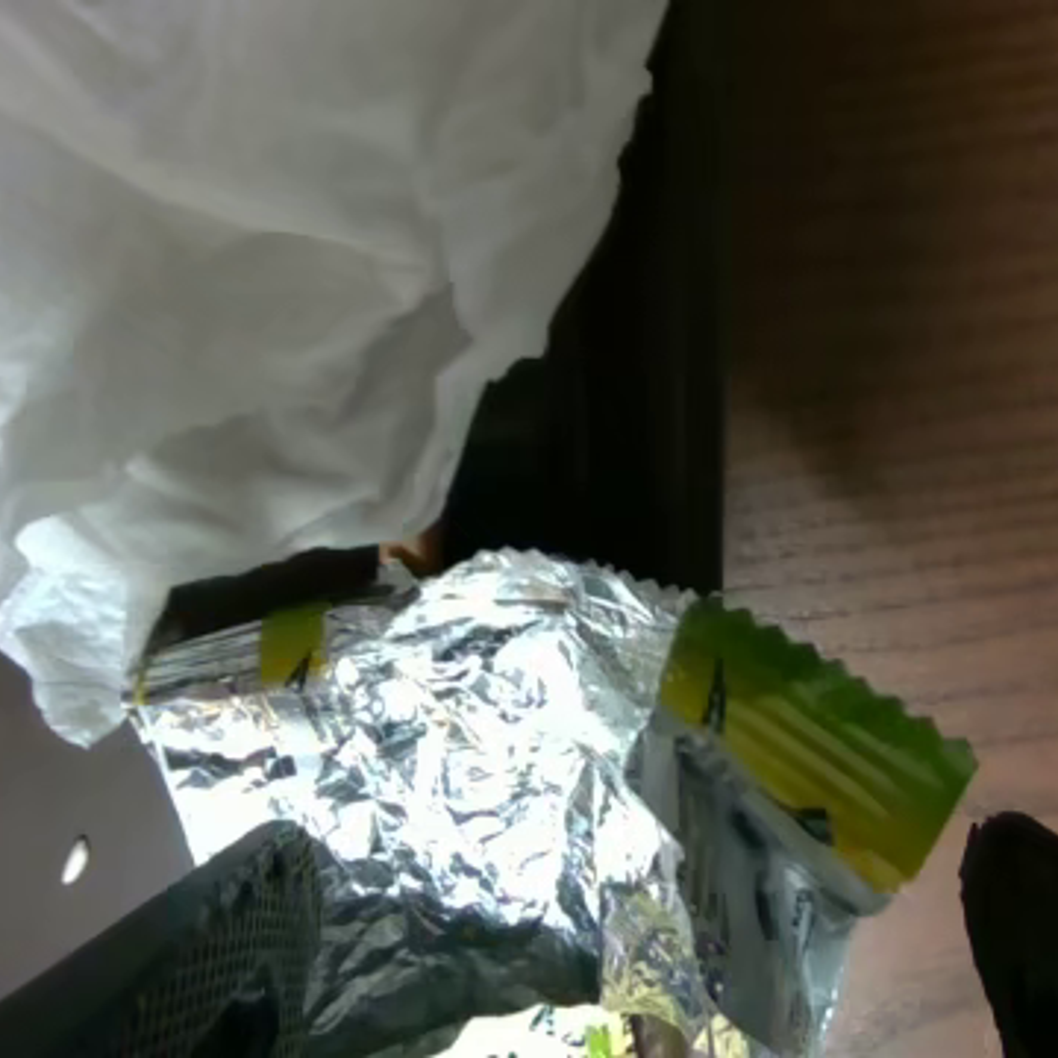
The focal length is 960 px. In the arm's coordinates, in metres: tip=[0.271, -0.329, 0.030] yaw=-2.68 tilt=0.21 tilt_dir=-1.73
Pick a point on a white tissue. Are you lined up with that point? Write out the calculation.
White tissue: pixel (183, 233)
Spot straight below the gripper: (615, 762)
Gap right in the picture ~ -0.039 m
Gap up in the picture ~ 0.060 m
Picture right, in the arm's axes = (cos(yaw), sin(yaw)) = (cos(-2.68), sin(-2.68)) = (-0.895, -0.445)
Picture up, in the arm's axes = (-sin(yaw), cos(yaw)) = (0.445, -0.895)
Move = gap right * picture right + gap up * picture up = -0.039 * (-0.895, -0.445) + 0.060 * (0.445, -0.895) = (0.062, -0.036) m
Goal = tip + move = (0.271, -0.329) + (0.062, -0.036) = (0.333, -0.365) m
Length of the move = sqrt(0.062**2 + (-0.036)**2) = 0.072 m
Lined up (within 0.02 m)? 0.072 >= 0.02, so no
